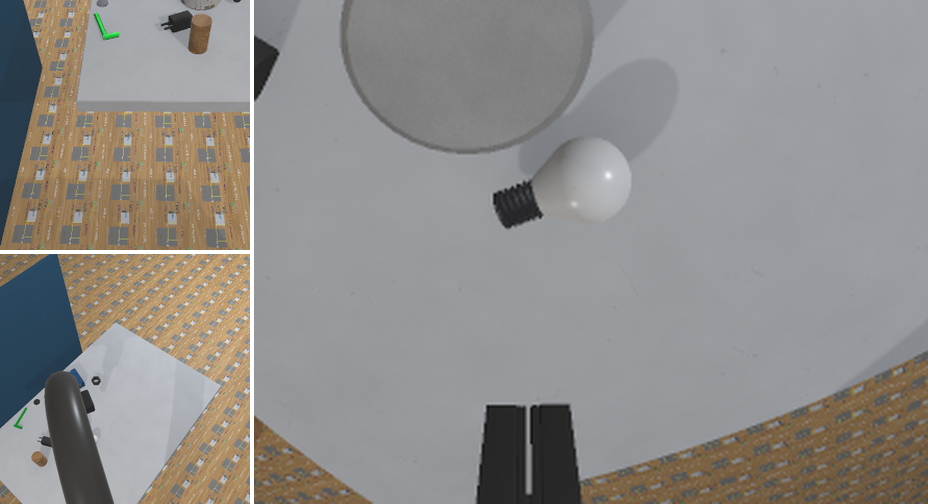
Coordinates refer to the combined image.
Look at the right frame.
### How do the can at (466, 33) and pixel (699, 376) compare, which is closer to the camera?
the can at (466, 33)

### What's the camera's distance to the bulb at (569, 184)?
19.2 cm

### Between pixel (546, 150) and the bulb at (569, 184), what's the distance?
3.3 cm

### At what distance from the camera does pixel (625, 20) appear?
18.8 cm

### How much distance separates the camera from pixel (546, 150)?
21.7 cm

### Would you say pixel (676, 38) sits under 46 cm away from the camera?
yep

